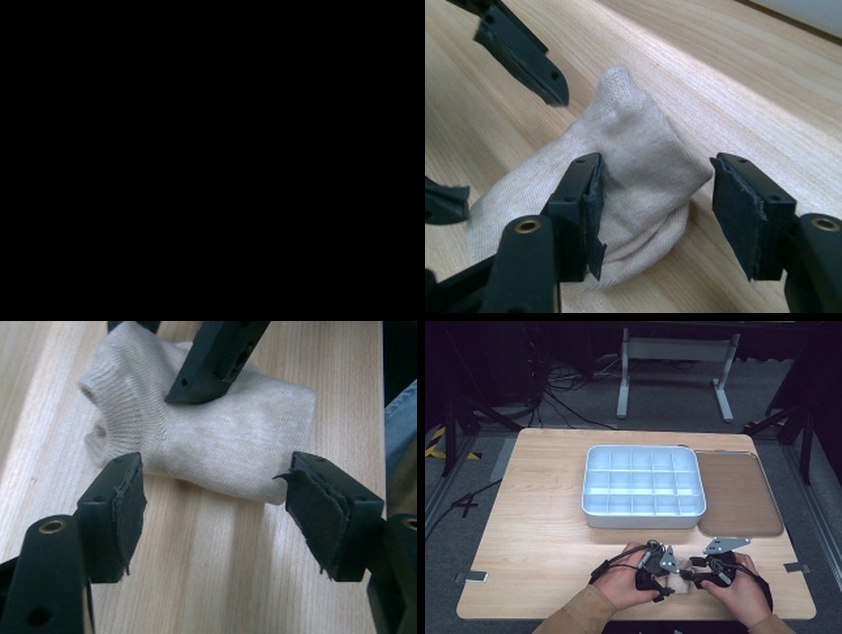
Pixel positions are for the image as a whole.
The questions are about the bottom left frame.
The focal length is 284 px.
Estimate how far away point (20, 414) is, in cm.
13.8
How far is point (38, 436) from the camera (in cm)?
13.5
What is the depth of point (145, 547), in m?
0.122
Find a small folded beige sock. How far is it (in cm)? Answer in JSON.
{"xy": [225, 444], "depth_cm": 10.5}
